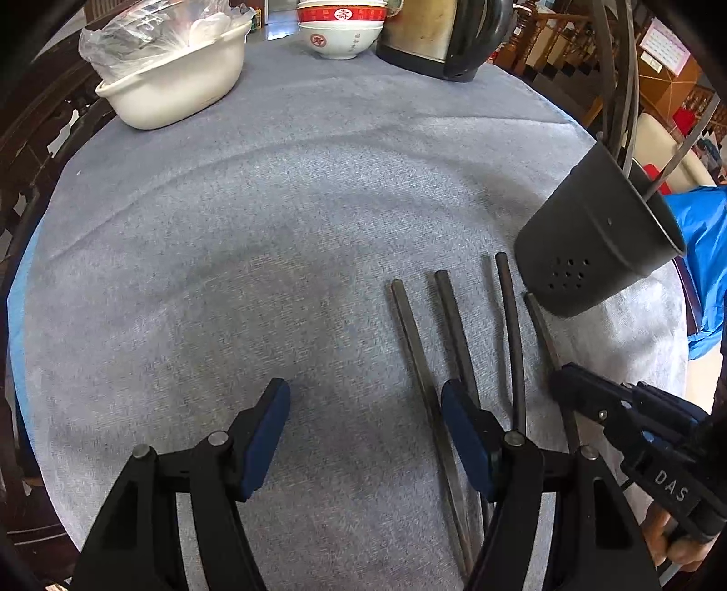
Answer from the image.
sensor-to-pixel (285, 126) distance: 0.189 meters
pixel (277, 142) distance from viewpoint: 0.180 meters
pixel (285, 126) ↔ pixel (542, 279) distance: 0.225 meters
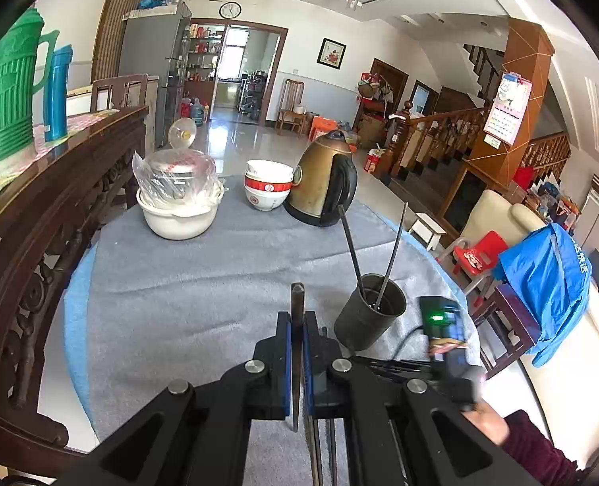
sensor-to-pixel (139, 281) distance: 0.345 meters
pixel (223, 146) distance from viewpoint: 2.839 meters
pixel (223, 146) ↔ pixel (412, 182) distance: 2.510 meters
